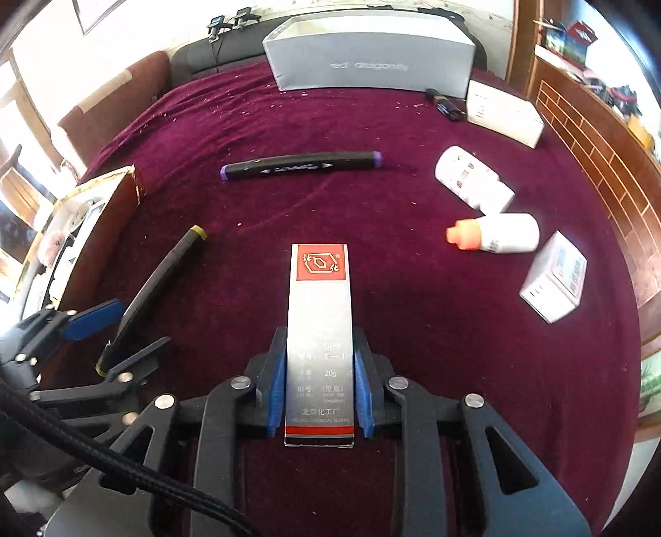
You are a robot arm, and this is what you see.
If the image were rotated 180 degrees, which side of the orange cap near (467, 236) would the red label near (320, 262) be on, left or right?
right
Which side of the orange cap near (467, 236), right or left in the camera view, faces away from the red label near (320, 262)?
right
